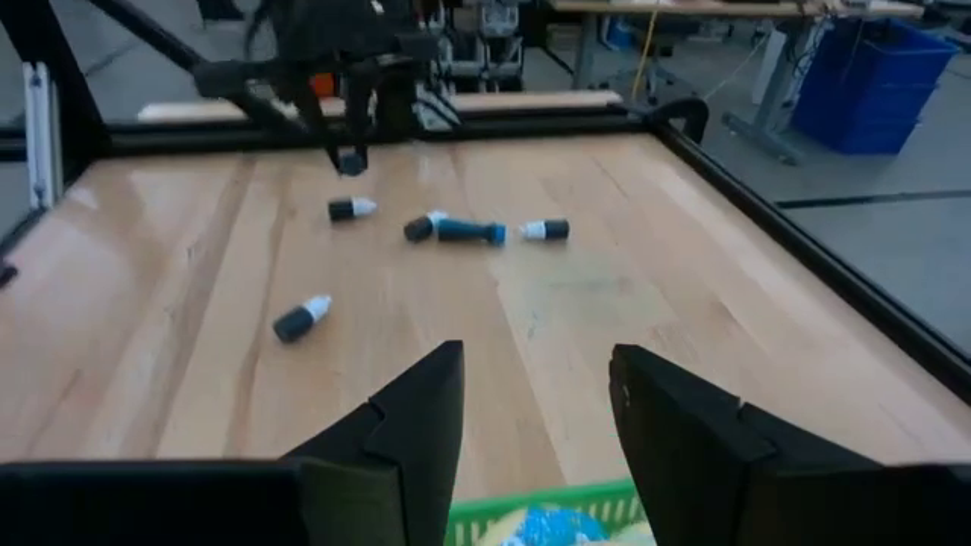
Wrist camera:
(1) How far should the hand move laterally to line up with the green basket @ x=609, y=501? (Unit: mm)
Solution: 45 to the right
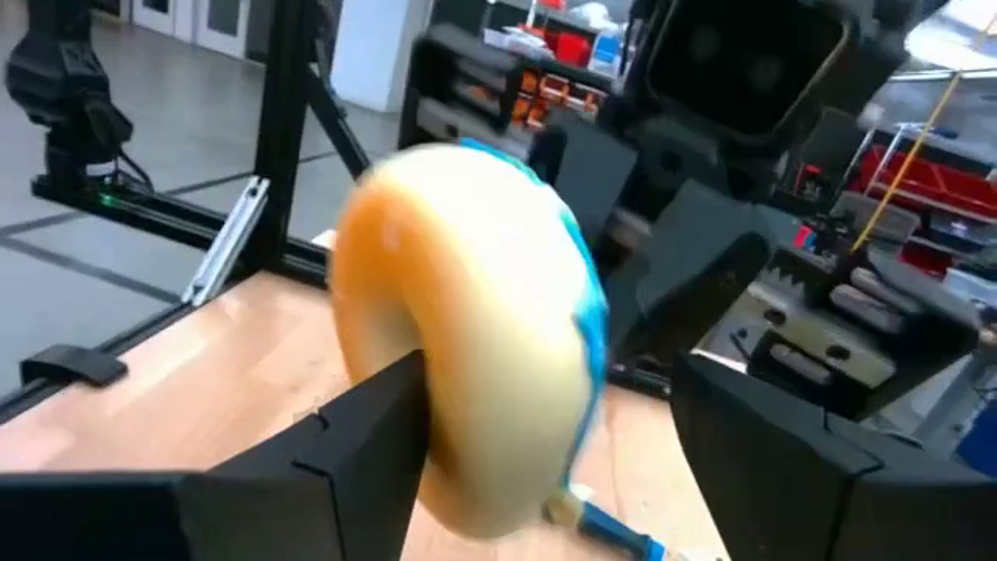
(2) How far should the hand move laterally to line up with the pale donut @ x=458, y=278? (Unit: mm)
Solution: 18 to the left
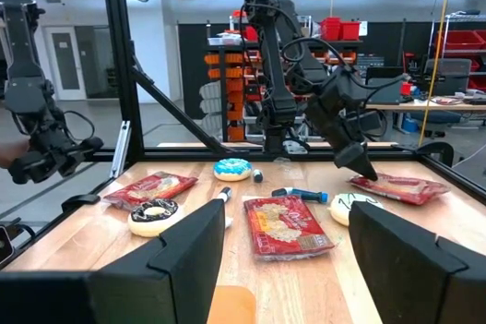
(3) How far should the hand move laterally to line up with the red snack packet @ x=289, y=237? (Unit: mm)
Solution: 33 to the right
